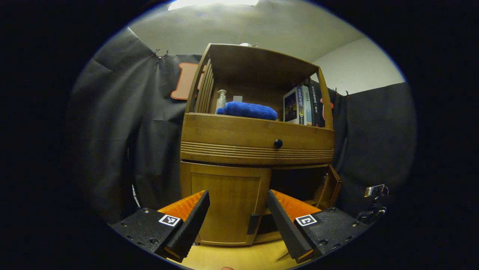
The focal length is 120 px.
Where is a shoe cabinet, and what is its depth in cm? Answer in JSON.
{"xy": [258, 142], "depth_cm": 31.4}
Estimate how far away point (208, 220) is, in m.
0.319
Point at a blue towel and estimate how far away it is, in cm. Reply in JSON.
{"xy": [249, 110], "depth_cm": 35.3}
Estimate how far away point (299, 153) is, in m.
0.324
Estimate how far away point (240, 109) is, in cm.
35.1
